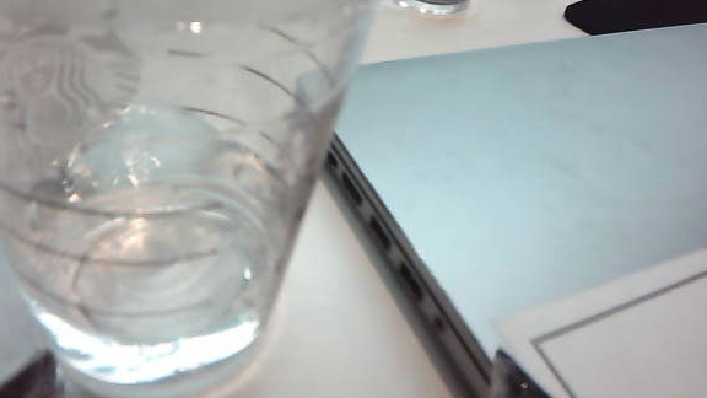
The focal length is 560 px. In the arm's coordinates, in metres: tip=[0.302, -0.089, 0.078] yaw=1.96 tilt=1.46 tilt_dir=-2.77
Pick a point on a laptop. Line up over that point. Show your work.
Laptop: at (514, 173)
Going straight down, the gripper lands: below the picture
Error right in the picture ≈ 0.083 m
Error up in the picture ≈ 0.112 m
Picture right, in the arm's axes = (cos(yaw), sin(yaw)) = (cos(1.96), sin(1.96)) = (-0.379, 0.925)
Picture up, in the arm's axes = (-sin(yaw), cos(yaw)) = (-0.925, -0.379)
Move = error right * picture right + error up * picture up = 0.083 * (-0.379, 0.925) + 0.112 * (-0.925, -0.379) = (-0.135, 0.034) m
New position = tip + move = (0.302, -0.089) + (-0.135, 0.034) = (0.167, -0.055) m
Length of the move = sqrt((-0.135)^2 + 0.034^2) = 0.139 m
Lined up before the move (within 0.02 m)? 0.139 >= 0.02, so no
